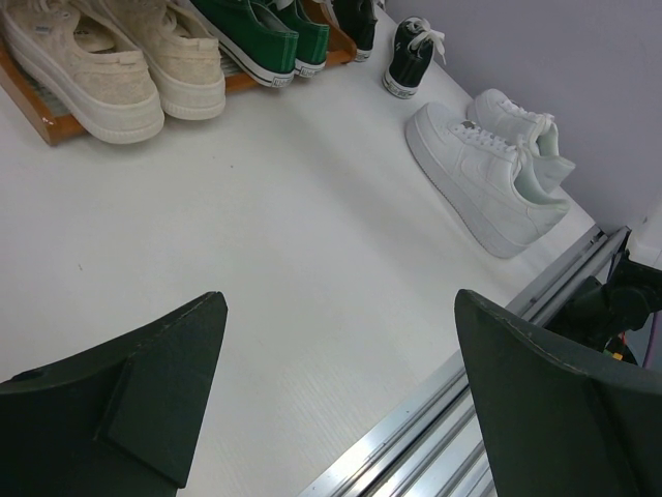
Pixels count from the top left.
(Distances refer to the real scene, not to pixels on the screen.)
distance from the spot at pixel (x=107, y=218) to the spot at pixel (x=60, y=149) is roughly 100 mm
From where the picture was taken, the spot at pixel (x=429, y=373) is about 438 mm away.
From the viewpoint of this photo, the spot at pixel (x=442, y=429) is 408 mm away.
The spot at pixel (x=107, y=218) has a depth from the camera of 400 mm.
Along the camera's viewing axis, the spot at pixel (x=186, y=406) is 112 mm out.
The spot at pixel (x=60, y=149) is at a depth of 421 mm.
